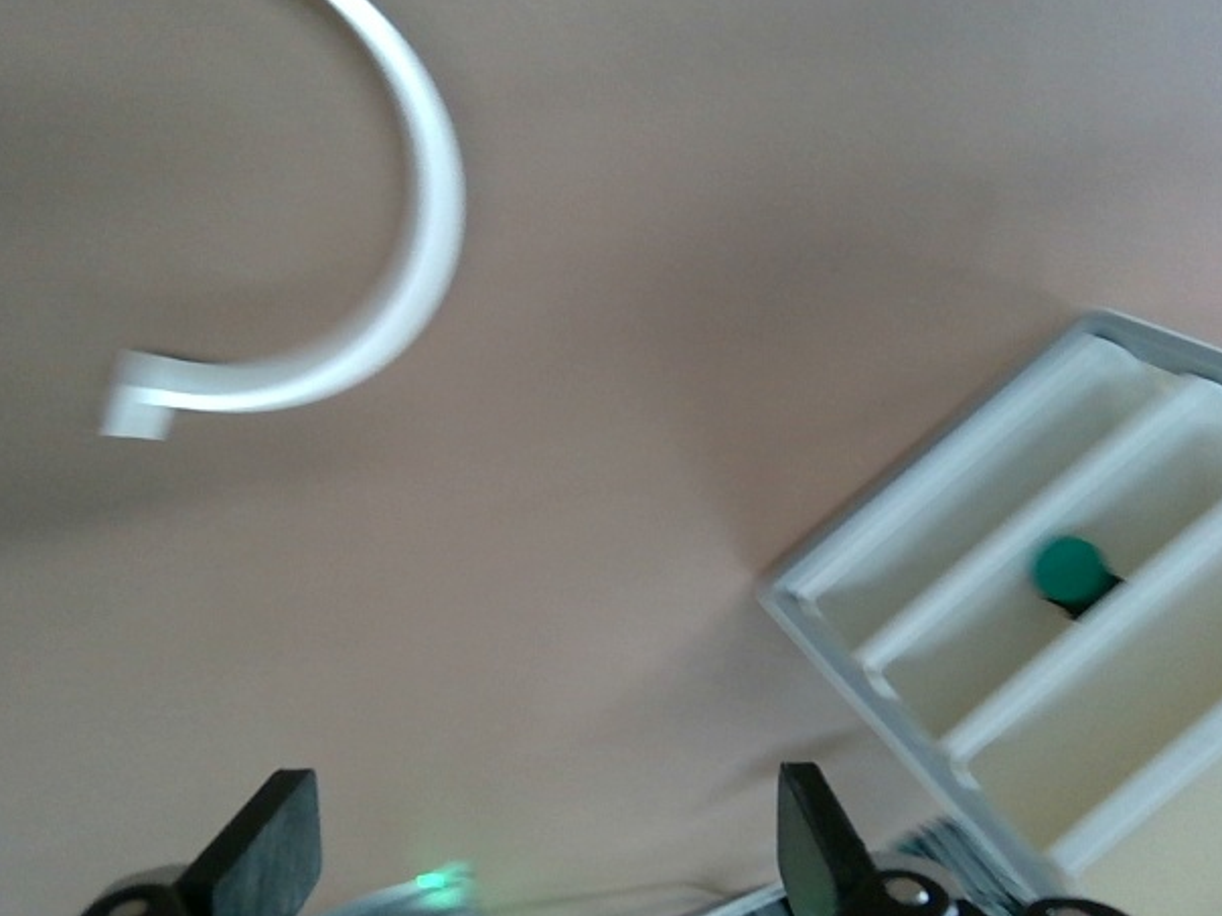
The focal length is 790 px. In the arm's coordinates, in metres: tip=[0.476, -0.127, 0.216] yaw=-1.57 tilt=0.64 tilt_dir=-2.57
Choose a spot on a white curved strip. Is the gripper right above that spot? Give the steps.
White curved strip: at (157, 386)
Going straight down, the gripper lands at: (381, 360)
Offset right in the image ~ -0.082 m
Offset up in the image ~ 0.014 m (measured in the arm's xy plane; from this camera angle, the point appears below the landing spot)
Image right, in the arm's axes = (cos(yaw), sin(yaw)) = (cos(-1.57), sin(-1.57)) = (0.001, -1.000)
Image up, in the arm's axes = (-sin(yaw), cos(yaw)) = (1.000, 0.001)
Move = offset right * image right + offset up * image up = -0.082 * (0.001, -1.000) + 0.014 * (1.000, 0.001) = (0.014, 0.082) m
New position = tip + move = (0.476, -0.127) + (0.014, 0.082) = (0.490, -0.045) m
Length of the move = sqrt(0.014**2 + 0.082**2) = 0.083 m
Lined up (within 0.02 m)? 0.083 >= 0.02, so no
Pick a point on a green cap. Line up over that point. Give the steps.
Green cap: at (1071, 574)
Going straight down, the gripper lands at: (381, 360)
Offset right in the image ~ 0.360 m
Offset up in the image ~ -0.170 m
Image right, in the arm's axes = (cos(yaw), sin(yaw)) = (cos(-1.57), sin(-1.57)) = (0.001, -1.000)
Image up, in the arm's axes = (-sin(yaw), cos(yaw)) = (1.000, 0.001)
Move = offset right * image right + offset up * image up = 0.360 * (0.001, -1.000) + (-0.170) * (1.000, 0.001) = (-0.170, -0.360) m
New position = tip + move = (0.476, -0.127) + (-0.170, -0.360) = (0.306, -0.487) m
Length of the move = sqrt((-0.170)**2 + (-0.360)**2) = 0.398 m
Lined up already (within 0.02 m)? 0.398 >= 0.02, so no
